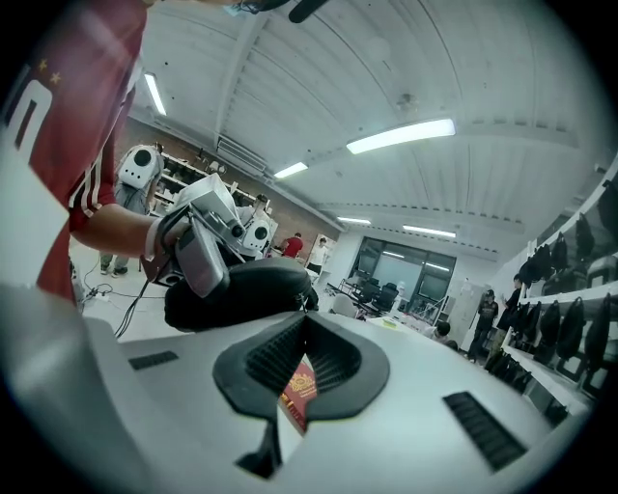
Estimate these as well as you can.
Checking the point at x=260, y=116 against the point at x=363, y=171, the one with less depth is the point at x=260, y=116.
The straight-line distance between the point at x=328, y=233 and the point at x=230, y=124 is fifteen feet.
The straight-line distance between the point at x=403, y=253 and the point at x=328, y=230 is nine feet.
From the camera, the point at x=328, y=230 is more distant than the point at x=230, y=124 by eleven feet.
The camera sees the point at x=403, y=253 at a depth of fourteen feet.
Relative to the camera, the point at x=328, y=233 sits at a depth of nineteen feet.
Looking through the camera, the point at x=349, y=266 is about sixteen feet away.
